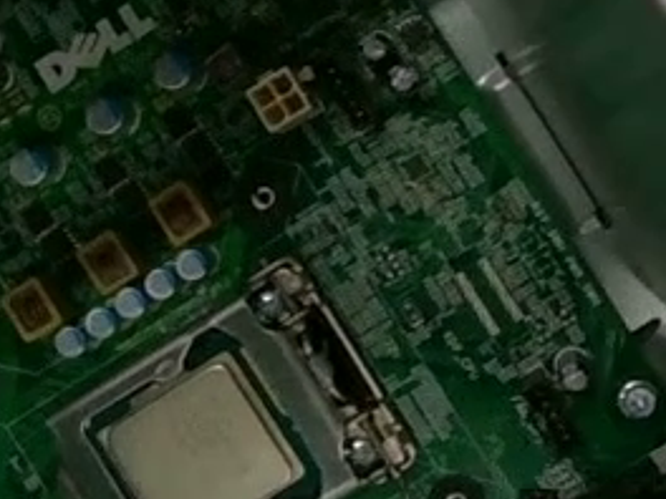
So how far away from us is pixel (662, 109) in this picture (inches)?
3.3 inches.
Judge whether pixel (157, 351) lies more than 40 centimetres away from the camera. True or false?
False.
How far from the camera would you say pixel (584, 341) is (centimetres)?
20.6 centimetres.
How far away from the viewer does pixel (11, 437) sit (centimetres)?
22.5 centimetres.
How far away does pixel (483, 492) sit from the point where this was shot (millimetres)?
212 millimetres.
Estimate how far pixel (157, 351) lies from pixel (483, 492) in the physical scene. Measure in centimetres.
7.3 centimetres.
